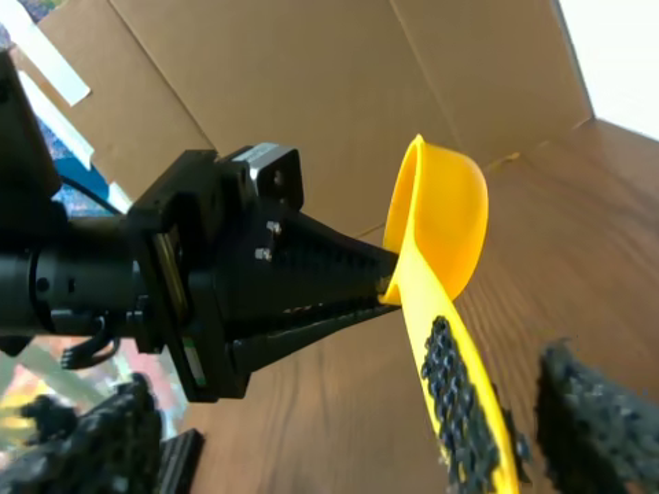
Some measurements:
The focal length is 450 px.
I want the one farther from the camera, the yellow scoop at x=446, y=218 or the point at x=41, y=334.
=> The point at x=41, y=334.
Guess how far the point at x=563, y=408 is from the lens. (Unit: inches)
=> 3.0 inches.
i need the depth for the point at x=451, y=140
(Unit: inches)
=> 30.7 inches.
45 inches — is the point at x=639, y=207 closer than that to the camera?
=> Yes.
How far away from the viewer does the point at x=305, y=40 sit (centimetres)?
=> 71.7 centimetres.
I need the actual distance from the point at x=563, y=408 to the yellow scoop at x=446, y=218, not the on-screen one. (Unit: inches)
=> 3.0 inches.
